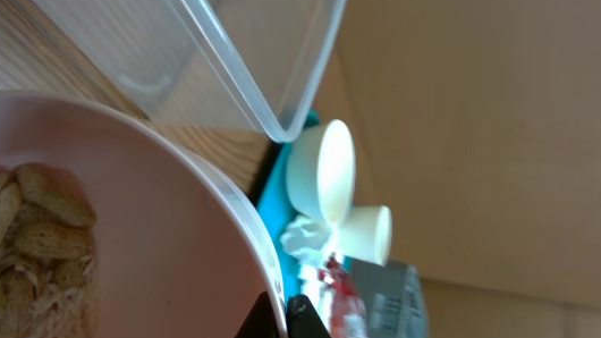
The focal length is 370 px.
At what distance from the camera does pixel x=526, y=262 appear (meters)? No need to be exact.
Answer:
0.94 m
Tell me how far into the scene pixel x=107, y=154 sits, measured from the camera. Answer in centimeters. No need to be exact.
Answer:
12 cm
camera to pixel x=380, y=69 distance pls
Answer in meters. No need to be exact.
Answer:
0.57 m
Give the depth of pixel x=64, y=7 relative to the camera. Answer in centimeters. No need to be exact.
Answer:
18 cm
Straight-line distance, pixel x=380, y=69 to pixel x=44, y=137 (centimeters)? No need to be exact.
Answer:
52 cm
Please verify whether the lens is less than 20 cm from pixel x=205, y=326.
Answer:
Yes
